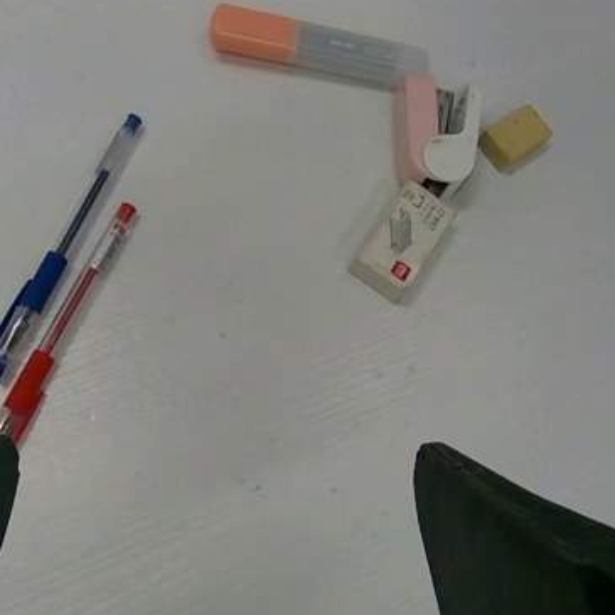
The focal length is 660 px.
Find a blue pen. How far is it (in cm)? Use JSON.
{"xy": [37, 290], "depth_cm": 30.0}
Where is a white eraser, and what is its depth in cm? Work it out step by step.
Pixel: (405, 240)
Opposite edges: (372, 287), (433, 196)
Span in pixels = √((433 − 372)² + (287 − 196)²) = 110 px
Actual span ≈ 5.6 cm
Depth = focal length × actual span / span in pixels = 660 × 5.6 / 110 = 33.6 cm
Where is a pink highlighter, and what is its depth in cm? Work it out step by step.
Pixel: (240, 31)
Opposite edges: (210, 25), (426, 70)
Span in pixels = √((426 − 210)² + (70 − 25)²) = 221 px
Actual span ≈ 11.7 cm
Depth = focal length × actual span / span in pixels = 660 × 11.7 / 221 = 34.9 cm
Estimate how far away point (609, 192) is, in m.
0.35
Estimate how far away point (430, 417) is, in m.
0.32
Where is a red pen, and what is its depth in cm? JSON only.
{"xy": [19, 408], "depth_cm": 28.8}
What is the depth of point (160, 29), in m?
0.35
